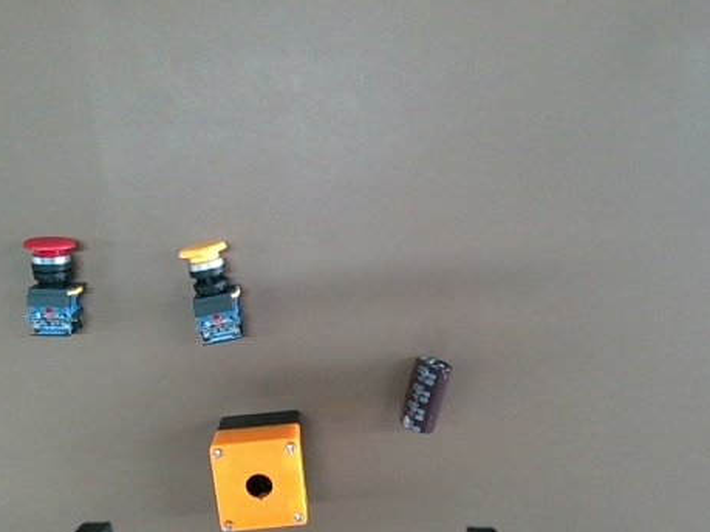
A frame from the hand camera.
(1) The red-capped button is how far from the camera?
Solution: 47.1cm
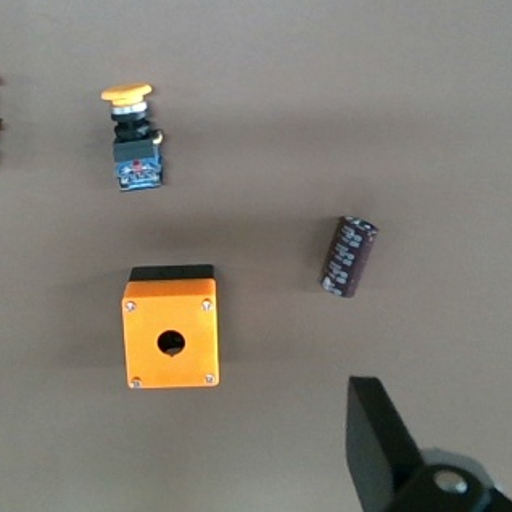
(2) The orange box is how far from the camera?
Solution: 47.8cm
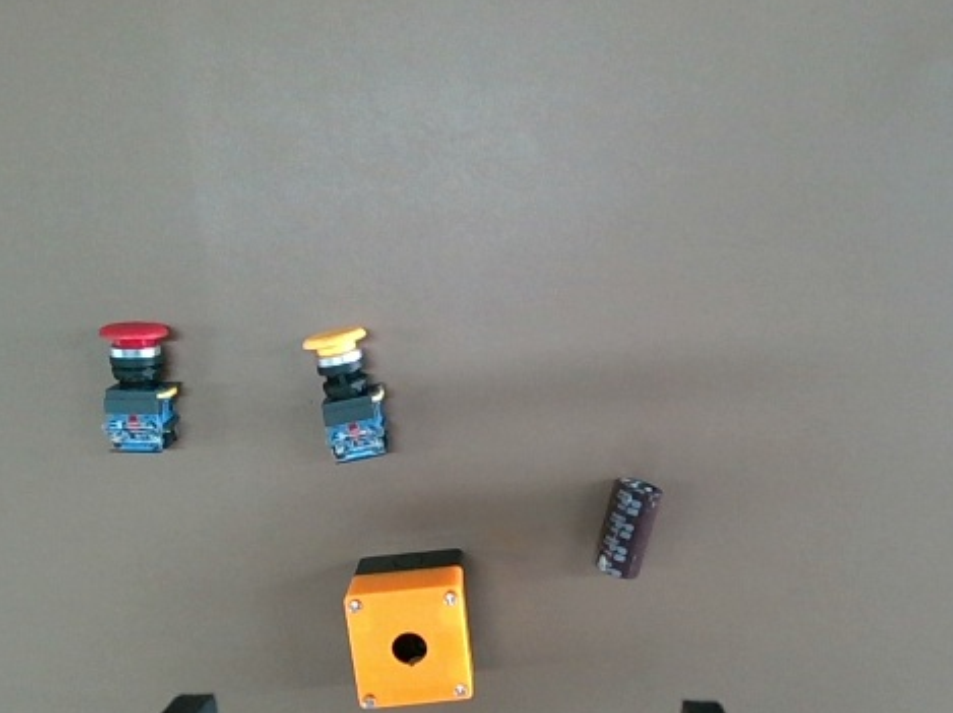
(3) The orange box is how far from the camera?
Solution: 48.2cm
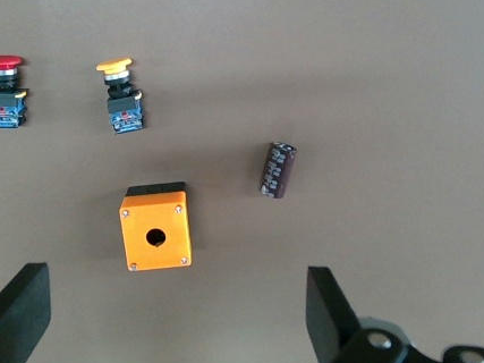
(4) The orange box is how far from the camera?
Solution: 48.2cm
